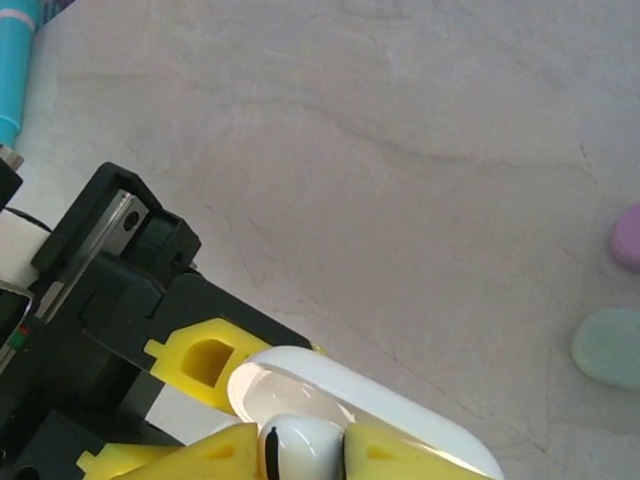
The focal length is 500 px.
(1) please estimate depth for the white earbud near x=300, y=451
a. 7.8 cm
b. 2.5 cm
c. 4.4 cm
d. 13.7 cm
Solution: a
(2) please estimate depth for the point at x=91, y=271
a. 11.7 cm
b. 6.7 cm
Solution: a
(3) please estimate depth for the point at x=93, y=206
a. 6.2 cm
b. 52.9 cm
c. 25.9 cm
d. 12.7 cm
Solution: d
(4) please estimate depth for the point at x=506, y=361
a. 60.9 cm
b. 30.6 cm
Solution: b
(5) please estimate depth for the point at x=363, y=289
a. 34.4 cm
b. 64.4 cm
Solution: a
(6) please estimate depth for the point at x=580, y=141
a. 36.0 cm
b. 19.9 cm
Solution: a
